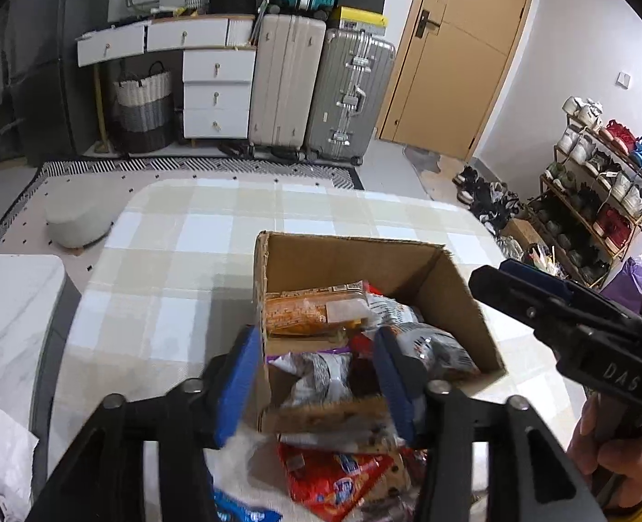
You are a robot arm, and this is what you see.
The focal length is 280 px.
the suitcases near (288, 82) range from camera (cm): 139
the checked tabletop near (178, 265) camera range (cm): 36
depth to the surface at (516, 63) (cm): 195
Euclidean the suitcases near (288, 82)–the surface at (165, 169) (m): 0.90
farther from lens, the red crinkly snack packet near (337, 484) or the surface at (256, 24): surface at (256, 24)
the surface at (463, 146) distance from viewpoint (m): 2.77
